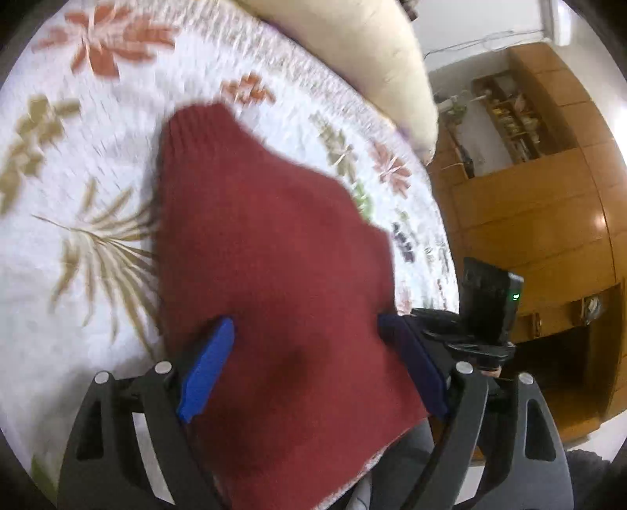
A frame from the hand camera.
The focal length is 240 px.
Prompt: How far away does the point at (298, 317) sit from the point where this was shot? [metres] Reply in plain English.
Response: It's roughly 0.148 meters from the lens.

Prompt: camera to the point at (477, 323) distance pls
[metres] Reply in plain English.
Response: About 0.209 meters.

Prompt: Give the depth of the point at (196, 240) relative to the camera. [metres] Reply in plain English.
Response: About 0.123 meters.

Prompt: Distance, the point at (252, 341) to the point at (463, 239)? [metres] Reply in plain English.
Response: It comes to 1.925 meters.

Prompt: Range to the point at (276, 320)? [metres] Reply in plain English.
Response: Close to 0.139 meters.

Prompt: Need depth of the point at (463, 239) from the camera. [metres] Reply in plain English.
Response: Depth: 1.627 meters.

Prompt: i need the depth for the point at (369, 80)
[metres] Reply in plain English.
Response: Somewhere near 0.495 meters.

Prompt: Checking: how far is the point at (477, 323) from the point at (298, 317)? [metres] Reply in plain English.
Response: I get 0.197 meters.

